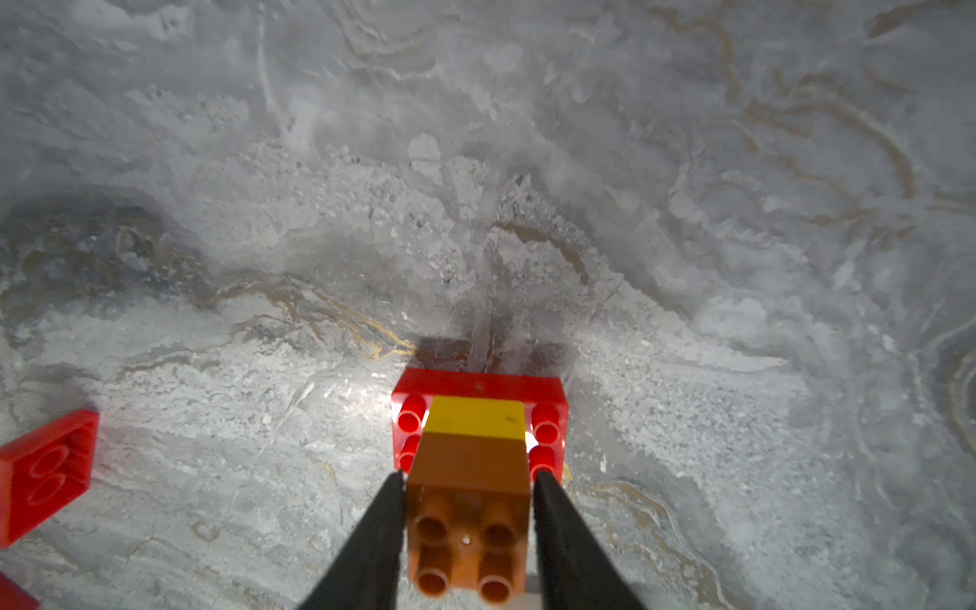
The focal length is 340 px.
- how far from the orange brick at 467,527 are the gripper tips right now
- About 1.3 centimeters straight-line.
